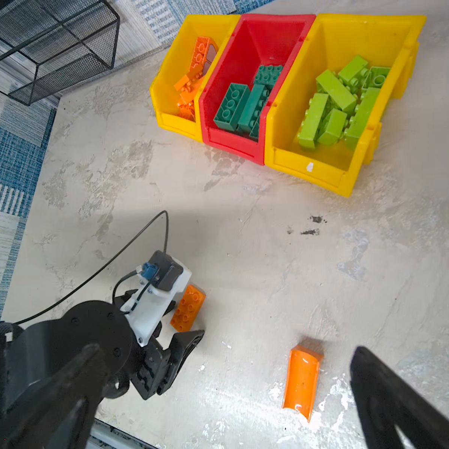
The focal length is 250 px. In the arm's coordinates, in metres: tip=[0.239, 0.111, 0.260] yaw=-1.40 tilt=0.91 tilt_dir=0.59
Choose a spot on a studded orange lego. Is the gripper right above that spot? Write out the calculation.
Studded orange lego: at (187, 311)
Where the gripper would land: (320, 331)
Gap right in the image ≈ -0.183 m
Gap up in the image ≈ 0.025 m
Image right, in the arm's axes = (cos(yaw), sin(yaw)) = (cos(-1.40), sin(-1.40)) = (0.170, -0.985)
Image up, in the arm's axes = (-sin(yaw), cos(yaw)) = (0.985, 0.170)
Move = gap right × image right + gap up × image up = -0.183 × (0.170, -0.985) + 0.025 × (0.985, 0.170) = (-0.006, 0.185) m
Target = tip + move = (0.239, 0.111) + (-0.006, 0.185) = (0.233, 0.296) m
Length of the move = √((-0.006)² + 0.185²) = 0.185 m
Lined up (within 0.02 m)? 0.185 ≥ 0.02, so no
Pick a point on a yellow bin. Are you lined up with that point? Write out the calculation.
Yellow bin: at (379, 38)
Where the gripper would land: (320, 331)
Gap right in the image ≈ 0.111 m
Gap up in the image ≈ 0.298 m
Image right, in the arm's axes = (cos(yaw), sin(yaw)) = (cos(-1.40), sin(-1.40)) = (0.170, -0.985)
Image up, in the arm's axes = (-sin(yaw), cos(yaw)) = (0.985, 0.170)
Move = gap right × image right + gap up × image up = 0.111 × (0.170, -0.985) + 0.298 × (0.985, 0.170) = (0.312, -0.059) m
Target = tip + move = (0.239, 0.111) + (0.312, -0.059) = (0.551, 0.052) m
Length of the move = √(0.312² + (-0.059)²) = 0.318 m
Lined up (within 0.02 m)? 0.318 ≥ 0.02, so no
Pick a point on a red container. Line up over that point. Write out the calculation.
Red container: at (267, 38)
Where the gripper would land: (320, 331)
Gap right in the image ≈ -0.020 m
Gap up in the image ≈ 0.388 m
Image right, in the arm's axes = (cos(yaw), sin(yaw)) = (cos(-1.40), sin(-1.40)) = (0.170, -0.985)
Image up, in the arm's axes = (-sin(yaw), cos(yaw)) = (0.985, 0.170)
Move = gap right × image right + gap up × image up = -0.020 × (0.170, -0.985) + 0.388 × (0.985, 0.170) = (0.379, 0.086) m
Target = tip + move = (0.239, 0.111) + (0.379, 0.086) = (0.618, 0.197) m
Length of the move = √(0.379² + 0.086²) = 0.389 m
Lined up before moving (within 0.02 m)? 0.389 ≥ 0.02, so no
